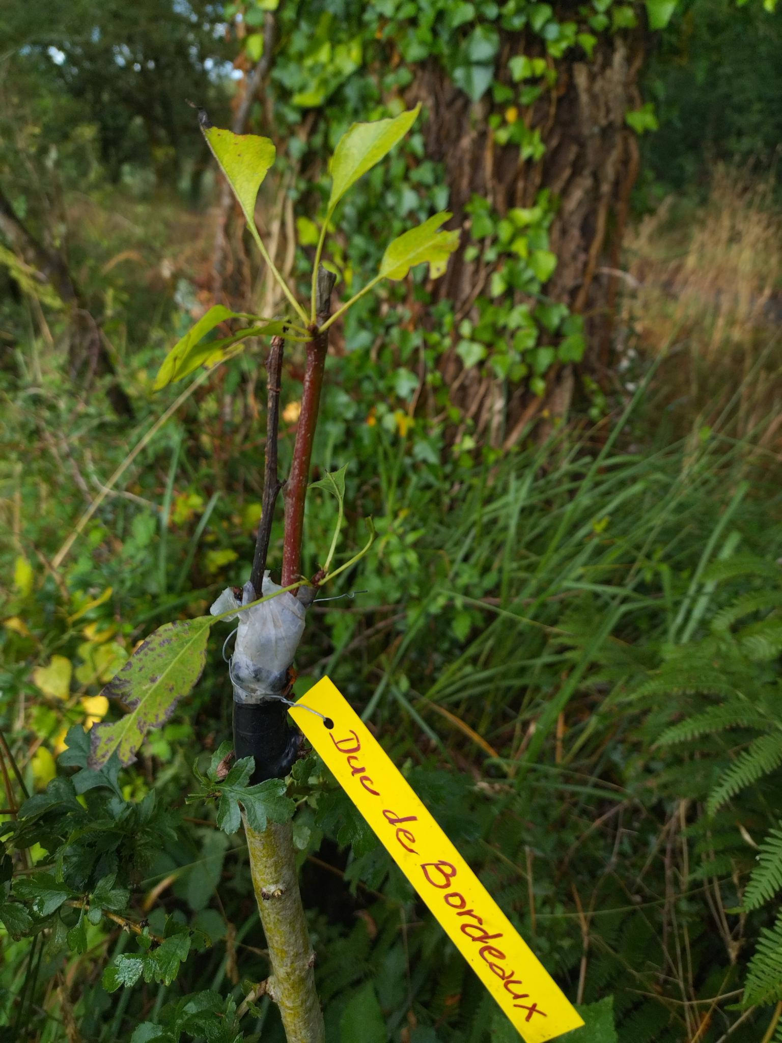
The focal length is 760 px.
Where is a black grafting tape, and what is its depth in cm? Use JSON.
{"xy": [265, 739], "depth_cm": 31.7}
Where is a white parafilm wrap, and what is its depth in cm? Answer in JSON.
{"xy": [262, 639], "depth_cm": 28.5}
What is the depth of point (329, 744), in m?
0.323
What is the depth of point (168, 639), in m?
0.290
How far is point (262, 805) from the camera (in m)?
0.289
